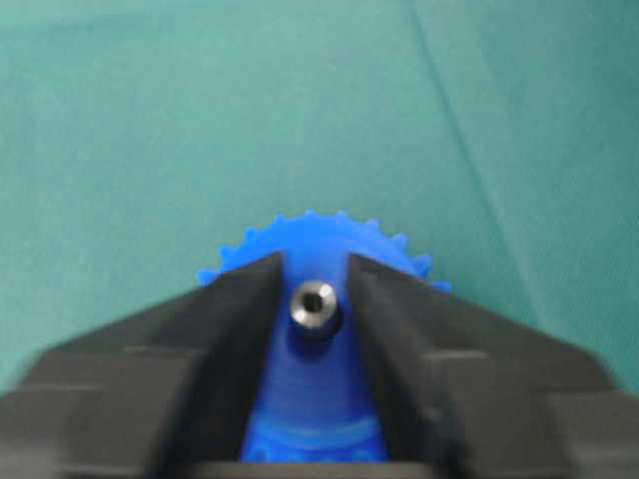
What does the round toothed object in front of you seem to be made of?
It seems to be made of plastic.

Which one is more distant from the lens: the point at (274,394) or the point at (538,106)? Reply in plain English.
I think the point at (538,106).

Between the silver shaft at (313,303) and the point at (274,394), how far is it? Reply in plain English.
Best guess: 2 cm.

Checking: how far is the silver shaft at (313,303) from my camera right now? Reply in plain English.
That's 15 cm.

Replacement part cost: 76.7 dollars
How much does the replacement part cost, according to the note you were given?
The replacement part costs 76.7 dollars.

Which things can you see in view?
I can see a blue gear-like disc, a small shiny metal piece, a green surface and two dark gripper fingers.

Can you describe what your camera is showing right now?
My two dark, blurry gripper fingers are on either side of a small silvery cylindrical piece, with a blue toothed disc behind it and a green surface around it.

